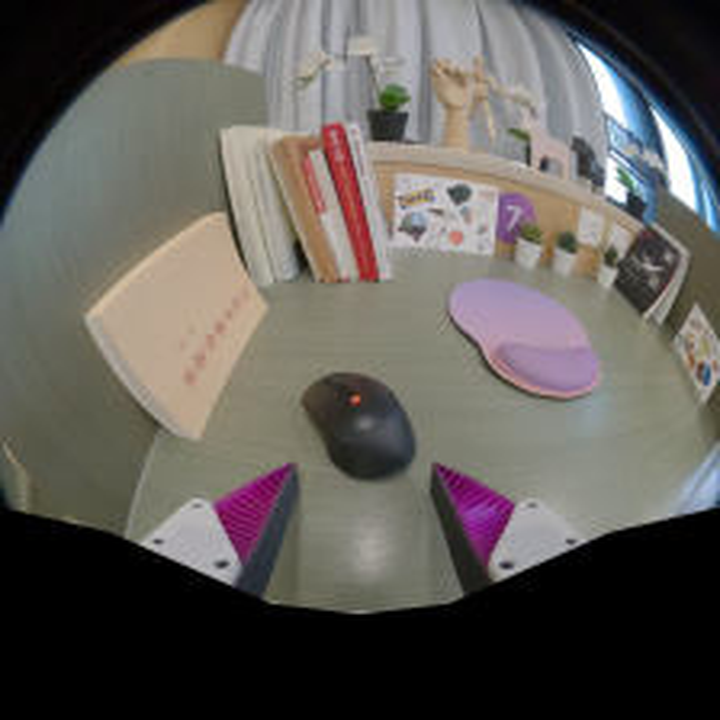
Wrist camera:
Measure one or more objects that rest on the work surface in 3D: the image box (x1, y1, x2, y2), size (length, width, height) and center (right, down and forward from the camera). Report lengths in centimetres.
1. black computer mouse: [302, 373, 415, 479], [9.5, 5.9, 4.0], [-0.2, 5.0, 21.7] cm

